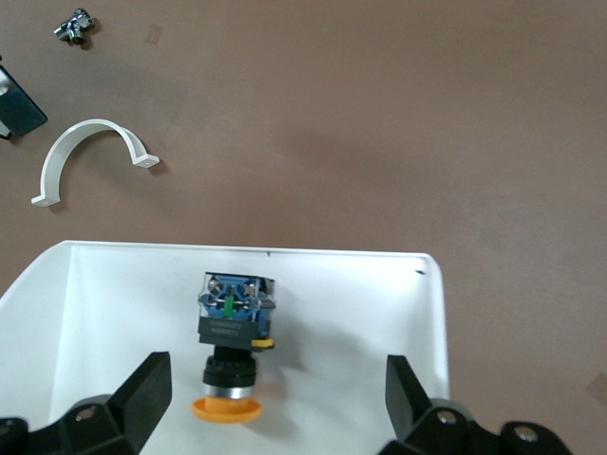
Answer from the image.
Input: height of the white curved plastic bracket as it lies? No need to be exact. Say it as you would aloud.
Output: Two centimetres
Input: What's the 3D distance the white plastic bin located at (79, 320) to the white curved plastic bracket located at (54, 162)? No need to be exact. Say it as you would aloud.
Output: Thirty-seven centimetres
